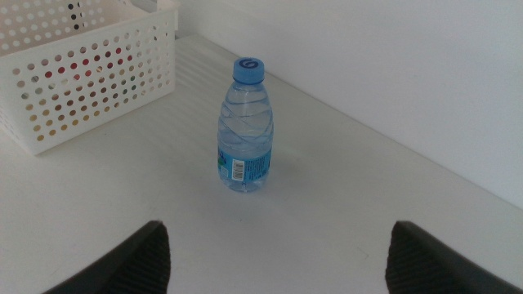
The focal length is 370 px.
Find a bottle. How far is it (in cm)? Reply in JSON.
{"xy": [246, 127], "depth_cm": 39.9}
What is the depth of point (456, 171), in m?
0.52
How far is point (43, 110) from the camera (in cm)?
43.9
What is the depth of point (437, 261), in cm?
8.9
